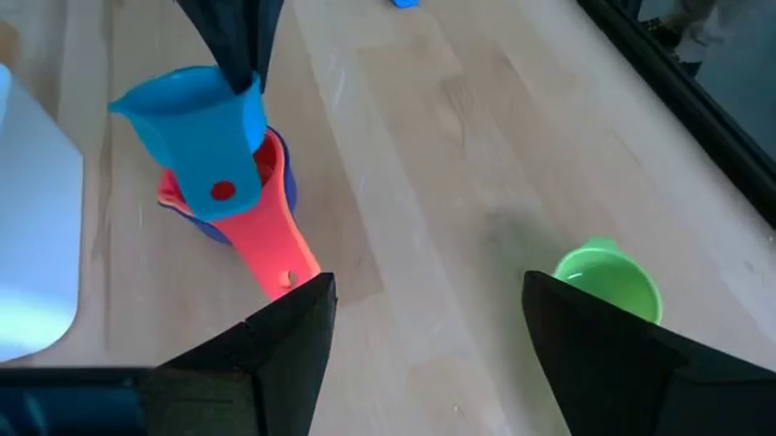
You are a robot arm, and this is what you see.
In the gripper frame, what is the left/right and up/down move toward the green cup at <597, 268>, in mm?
right: 126; down: 64

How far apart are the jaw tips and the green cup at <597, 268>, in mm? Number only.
195

